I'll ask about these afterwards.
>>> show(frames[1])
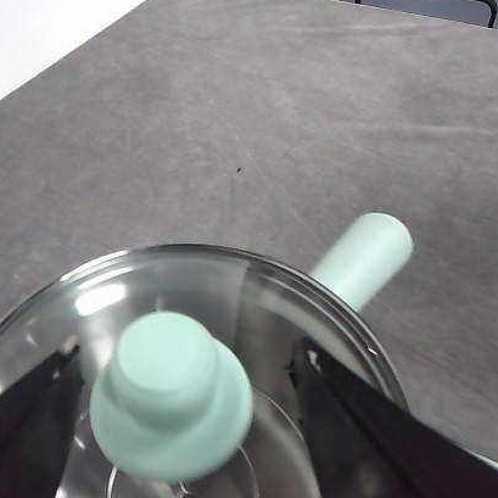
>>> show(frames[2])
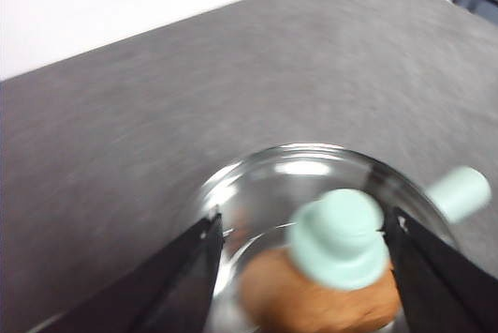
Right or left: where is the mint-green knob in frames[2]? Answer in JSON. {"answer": "right"}
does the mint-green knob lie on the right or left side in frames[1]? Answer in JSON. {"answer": "left"}
